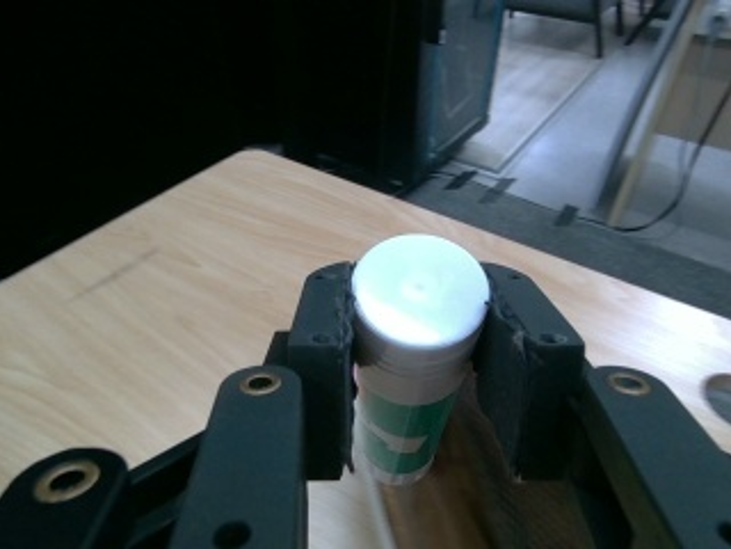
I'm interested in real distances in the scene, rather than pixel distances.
The direct distance between the spot at [375, 227] and the spot at [432, 191] works out to 1308 mm.
Out of the spot at [494, 303] and the spot at [375, 227], the one further from the camera is the spot at [375, 227].
The range from the camera to the spot at [151, 438] is 323 mm.
The distance from the camera to the spot at [432, 191] is 1758 mm.
From the camera, the spot at [665, 193] is more distant than the spot at [661, 415] by 1650 mm.
From the lens, the spot at [718, 191] is about 1754 mm away.
The Euclidean distance from the spot at [494, 303] to the spot at [665, 193] measures 1943 mm.
